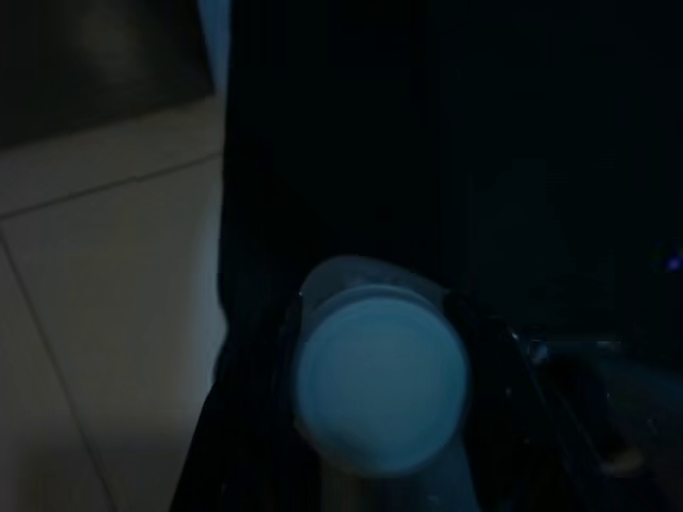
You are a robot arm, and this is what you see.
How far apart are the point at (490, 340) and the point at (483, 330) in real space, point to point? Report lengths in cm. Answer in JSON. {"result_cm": 0.3}
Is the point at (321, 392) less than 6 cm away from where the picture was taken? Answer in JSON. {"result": false}
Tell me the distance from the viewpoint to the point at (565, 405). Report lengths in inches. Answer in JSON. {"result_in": 2.7}
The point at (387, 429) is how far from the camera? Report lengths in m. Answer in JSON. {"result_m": 0.077}
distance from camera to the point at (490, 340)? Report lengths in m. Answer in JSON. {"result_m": 0.081}
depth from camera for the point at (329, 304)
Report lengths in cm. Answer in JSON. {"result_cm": 8.3}
